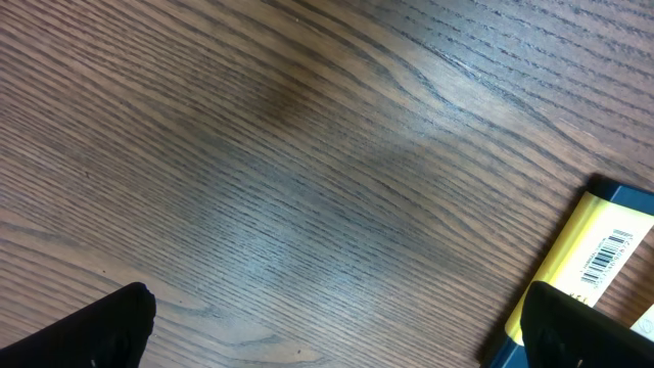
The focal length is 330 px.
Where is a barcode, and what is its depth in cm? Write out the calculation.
Pixel: (611, 245)
Edges: (589, 282), (622, 231)
Size in the image = √((622 − 589)² + (282 − 231)²) = 61 px
True size ≈ 2.5 cm
Depth = focal length × true size ÷ size in the image = 330 × 2.5 ÷ 61 = 13.5 cm
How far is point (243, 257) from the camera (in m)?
0.169
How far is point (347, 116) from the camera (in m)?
0.139
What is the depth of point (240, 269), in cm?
17.2
